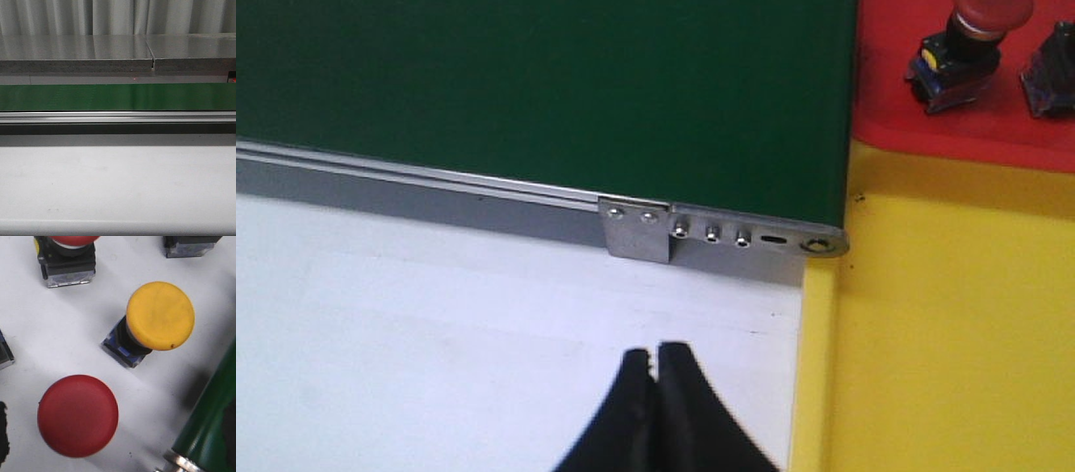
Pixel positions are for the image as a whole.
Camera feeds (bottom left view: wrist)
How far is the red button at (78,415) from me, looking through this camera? Estimated at 14.7 cm.
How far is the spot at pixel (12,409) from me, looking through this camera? Estimated at 21.1 cm.
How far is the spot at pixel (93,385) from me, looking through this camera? Estimated at 15.1 cm.
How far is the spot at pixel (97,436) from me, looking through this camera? Estimated at 14.7 cm.
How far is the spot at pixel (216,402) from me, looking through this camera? Estimated at 17.2 cm.
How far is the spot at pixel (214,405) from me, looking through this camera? Estimated at 17.1 cm.
